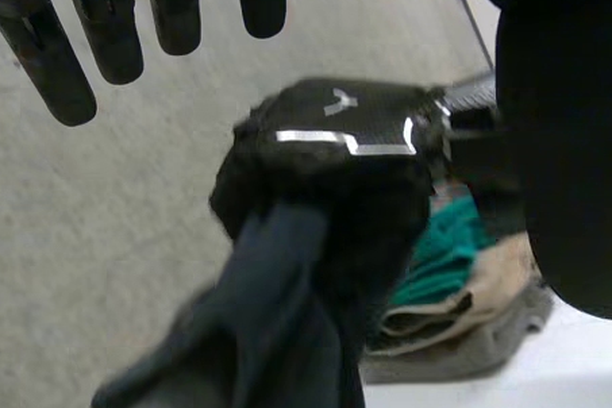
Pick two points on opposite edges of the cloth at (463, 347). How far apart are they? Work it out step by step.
Actual size: about 22.1 cm
Edges: (386, 383), (552, 307)
Size in pixels = sqrt((552 - 386)^2 + (383 - 307)^2) = 183 px
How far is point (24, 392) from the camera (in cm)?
60.5
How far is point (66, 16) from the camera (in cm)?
78.9
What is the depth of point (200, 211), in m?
0.887
